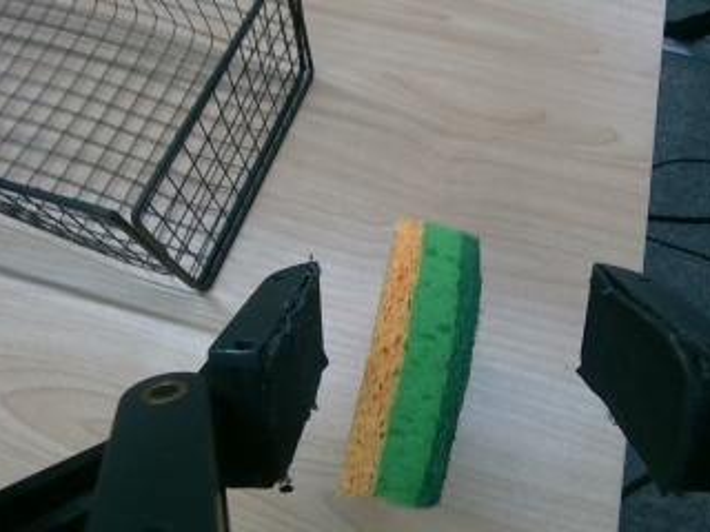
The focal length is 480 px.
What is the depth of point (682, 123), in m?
1.04
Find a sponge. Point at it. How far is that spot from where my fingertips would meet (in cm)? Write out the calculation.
Where the fingertips would meet: pixel (449, 302), depth ≈ 11.2 cm
Sponge: pixel (413, 382), depth ≈ 11.9 cm
Ahead = object depth - fingertip depth = 11.9 - 11.2 = 0.7 cm
Right of the fingertips ≈ -0.8 cm
Down from the fingertips ≈ 2.0 cm
Total distance = √(ahead² + right² + down²) = √(0.7² + (-0.8)² + 2.0²) = 2.3 cm
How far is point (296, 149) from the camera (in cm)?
26.2
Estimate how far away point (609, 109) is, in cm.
28.2
